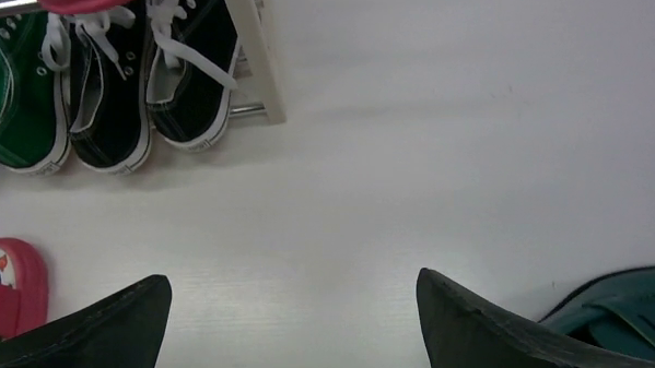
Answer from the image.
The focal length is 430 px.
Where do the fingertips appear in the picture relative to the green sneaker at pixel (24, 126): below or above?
below
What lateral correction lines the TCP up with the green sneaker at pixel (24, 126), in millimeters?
240 millimeters to the left
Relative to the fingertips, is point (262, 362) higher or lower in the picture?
lower
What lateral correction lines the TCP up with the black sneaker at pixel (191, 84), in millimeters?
88 millimeters to the left
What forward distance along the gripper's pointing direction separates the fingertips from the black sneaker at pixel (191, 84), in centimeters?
23.5 centimeters
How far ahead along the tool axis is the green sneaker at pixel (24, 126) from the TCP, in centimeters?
22.7 centimeters
